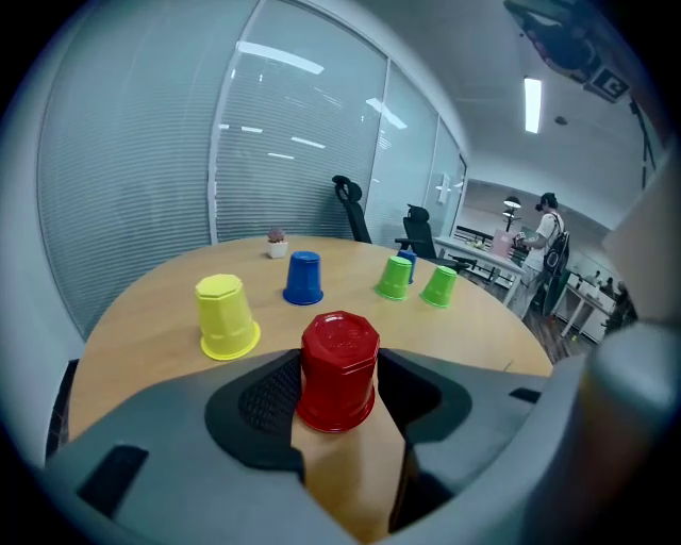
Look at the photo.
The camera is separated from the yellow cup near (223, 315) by 0.13 metres.
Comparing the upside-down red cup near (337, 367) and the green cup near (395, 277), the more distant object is the green cup.
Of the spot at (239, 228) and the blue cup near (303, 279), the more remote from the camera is the spot at (239, 228).
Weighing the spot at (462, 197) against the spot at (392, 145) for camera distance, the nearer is the spot at (392, 145).
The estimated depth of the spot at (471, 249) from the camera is 1.39 metres.
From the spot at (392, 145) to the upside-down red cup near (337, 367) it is 1.66 metres.
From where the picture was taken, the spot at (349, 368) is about 0.08 metres away.
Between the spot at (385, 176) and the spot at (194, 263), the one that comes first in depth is the spot at (194, 263).
